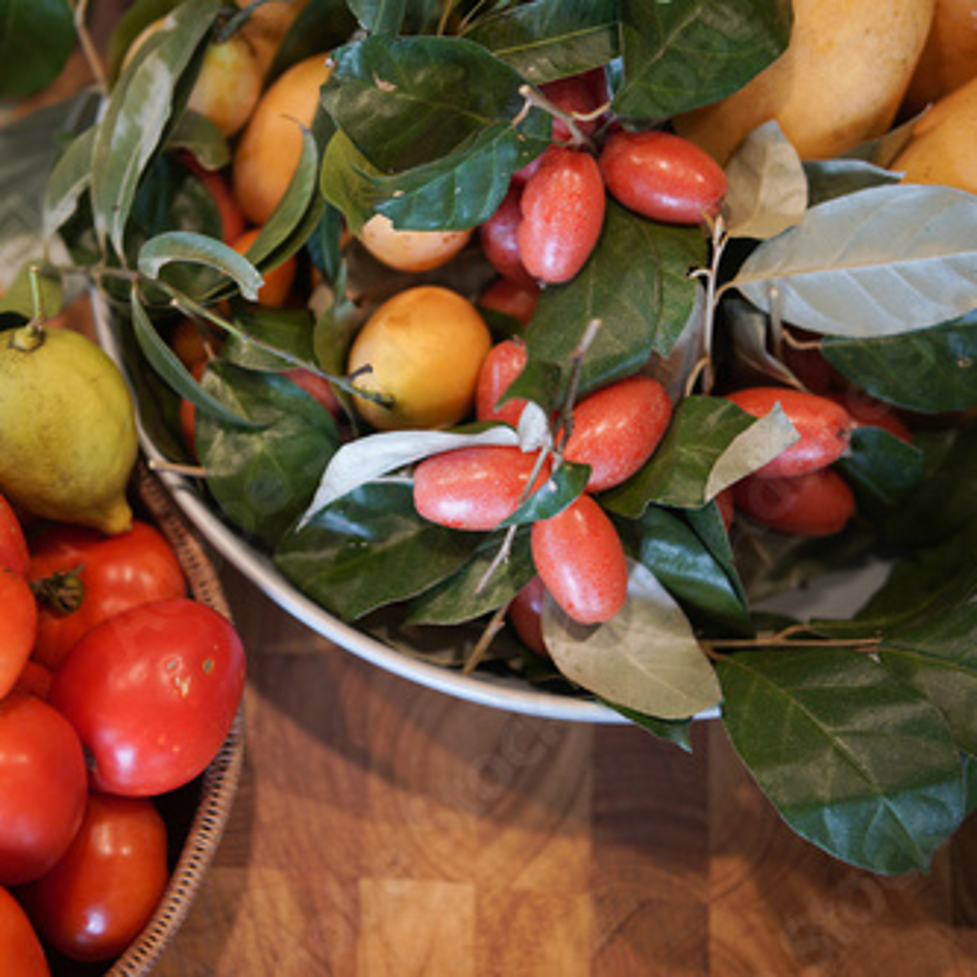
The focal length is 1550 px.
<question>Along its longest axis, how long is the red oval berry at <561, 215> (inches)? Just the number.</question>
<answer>1.5</answer>
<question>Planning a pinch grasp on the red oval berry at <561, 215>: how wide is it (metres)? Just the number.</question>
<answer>0.023</answer>
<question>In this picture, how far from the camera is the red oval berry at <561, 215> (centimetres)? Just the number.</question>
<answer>44.0</answer>
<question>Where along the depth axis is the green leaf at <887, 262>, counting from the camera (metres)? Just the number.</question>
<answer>0.458</answer>
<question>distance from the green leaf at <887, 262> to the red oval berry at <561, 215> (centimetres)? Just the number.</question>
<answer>10.1</answer>
